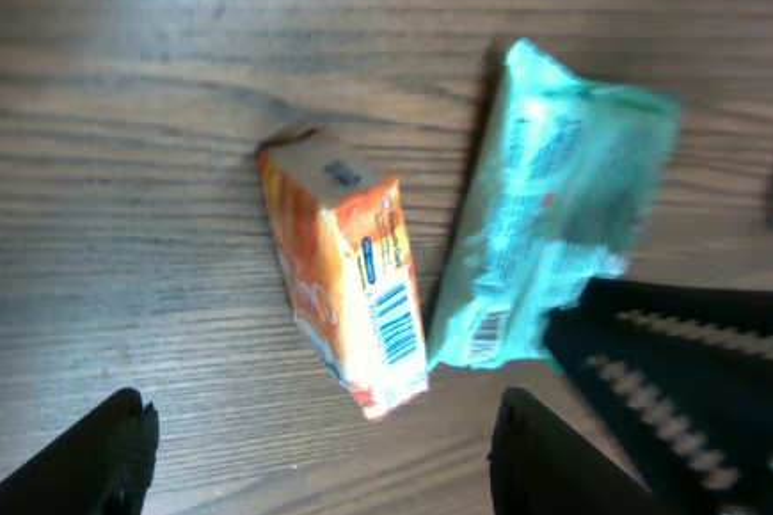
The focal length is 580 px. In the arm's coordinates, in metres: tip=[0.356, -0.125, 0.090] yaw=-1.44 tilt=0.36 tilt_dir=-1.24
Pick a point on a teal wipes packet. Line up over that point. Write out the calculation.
Teal wipes packet: pixel (581, 134)
Going straight down, the gripper lands at: (201, 209)
Gap right in the image ≈ 0.125 m
Gap up in the image ≈ 0.021 m
Image right, in the arm's axes = (cos(yaw), sin(yaw)) = (cos(-1.44), sin(-1.44)) = (0.130, -0.991)
Image up, in the arm's axes = (-sin(yaw), cos(yaw)) = (0.991, 0.130)
Move = gap right × image right + gap up × image up = 0.125 × (0.130, -0.991) + 0.021 × (0.991, 0.130) = (0.037, -0.121) m
Goal = tip + move = (0.356, -0.125) + (0.037, -0.121) = (0.393, -0.246) m
Length of the move = √(0.037² + (-0.121)²) = 0.127 m
Lined up before the move (within 0.02 m)? 0.127 ≥ 0.02, so no
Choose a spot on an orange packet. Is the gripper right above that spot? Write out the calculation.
Orange packet: pixel (333, 199)
Going straight down, the gripper lands at: (201, 209)
Gap right in the image ≈ 0.025 m
Gap up in the image ≈ 0.018 m
Image right, in the arm's axes = (cos(yaw), sin(yaw)) = (cos(-1.44), sin(-1.44)) = (0.130, -0.991)
Image up, in the arm's axes = (-sin(yaw), cos(yaw)) = (0.991, 0.130)
Move = gap right × image right + gap up × image up = 0.025 × (0.130, -0.991) + 0.018 × (0.991, 0.130) = (0.021, -0.022) m
Goal = tip + move = (0.356, -0.125) + (0.021, -0.022) = (0.377, -0.147) m
Length of the move = √(0.021² + (-0.022)²) = 0.030 m
Lined up (within 0.02 m)? 0.030 ≥ 0.02, so no
